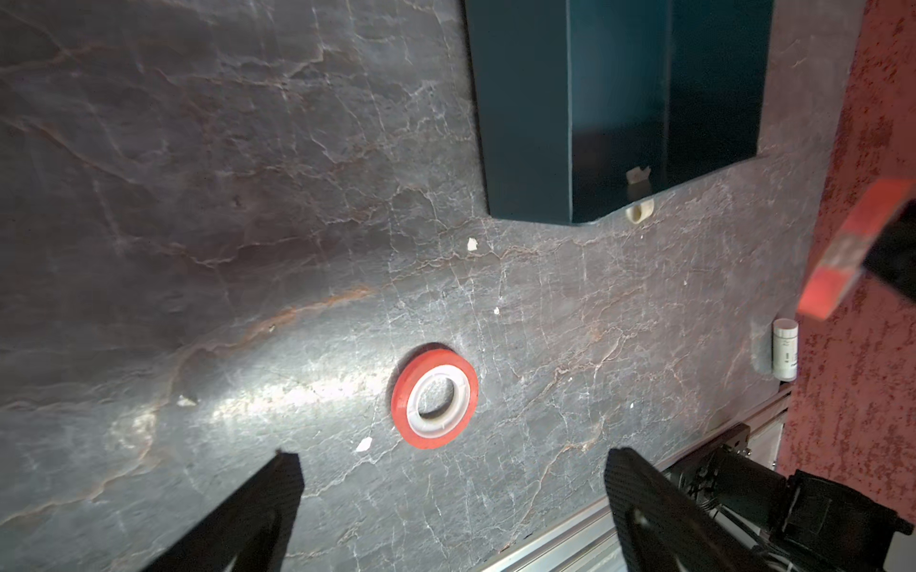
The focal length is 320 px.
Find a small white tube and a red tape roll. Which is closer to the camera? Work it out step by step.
Small white tube: pixel (784, 326), depth ≈ 46.3 cm
Red tape roll: pixel (437, 364), depth ≈ 17.5 cm
Depths: 17.5 < 46.3
Closer to the camera: red tape roll
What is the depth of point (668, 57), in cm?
23.8
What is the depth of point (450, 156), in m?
0.17
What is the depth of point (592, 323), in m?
0.25
